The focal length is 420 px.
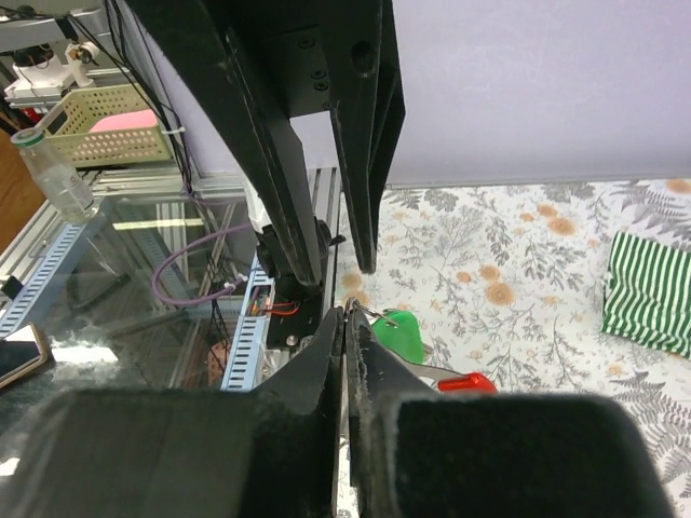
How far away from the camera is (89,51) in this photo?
3.654 feet

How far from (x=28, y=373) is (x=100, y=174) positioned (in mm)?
479

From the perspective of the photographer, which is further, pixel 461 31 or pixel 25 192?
pixel 25 192

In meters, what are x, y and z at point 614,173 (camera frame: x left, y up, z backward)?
(-0.501, 0.171, -0.790)

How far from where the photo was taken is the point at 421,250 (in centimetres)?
65.8

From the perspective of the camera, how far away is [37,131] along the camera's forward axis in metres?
0.674

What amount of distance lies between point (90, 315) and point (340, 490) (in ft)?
2.168

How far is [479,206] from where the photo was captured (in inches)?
28.19

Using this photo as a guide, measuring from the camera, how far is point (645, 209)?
0.680m

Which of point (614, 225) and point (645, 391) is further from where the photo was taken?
point (614, 225)

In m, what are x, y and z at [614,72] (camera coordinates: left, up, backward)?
(-0.423, 0.304, -0.665)

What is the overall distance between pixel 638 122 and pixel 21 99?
1.463m

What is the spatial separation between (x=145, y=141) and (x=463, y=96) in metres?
0.626

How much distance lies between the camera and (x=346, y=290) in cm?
61.6

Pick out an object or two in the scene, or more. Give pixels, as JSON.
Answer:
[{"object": "green tag", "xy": [400, 331]}, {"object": "red tag", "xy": [466, 382]}]

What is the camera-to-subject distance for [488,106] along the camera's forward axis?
71.5 centimetres

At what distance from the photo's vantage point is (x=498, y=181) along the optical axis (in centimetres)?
78.6

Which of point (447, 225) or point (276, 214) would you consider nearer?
point (276, 214)
